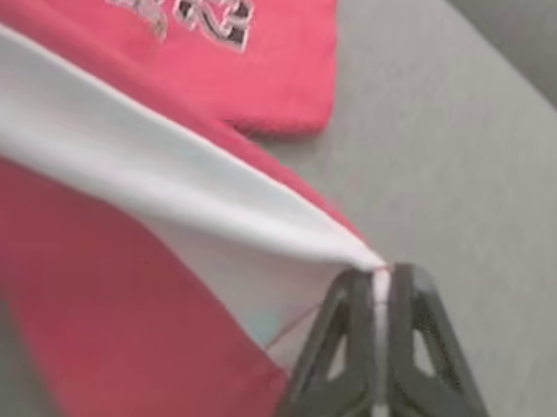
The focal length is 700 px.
How far is pixel [404, 219] to pixel [334, 141]?
[A] 8 cm [B] 5 cm [C] 15 cm
Answer:
B
Estimate the camera's range to pixel [522, 134].
[A] 74 cm [B] 147 cm [C] 37 cm
Answer:
C
What distance separates pixel [545, 188] from the camera?
[A] 36 cm [B] 65 cm [C] 19 cm [D] 120 cm
Answer:
A
Depth of pixel [408, 38] minus depth of pixel [532, 317]?
[A] 2 cm [B] 3 cm [C] 10 cm [D] 6 cm
Answer:
D
Depth reading at pixel [334, 141]?
[A] 30 cm [B] 58 cm
Answer:
A
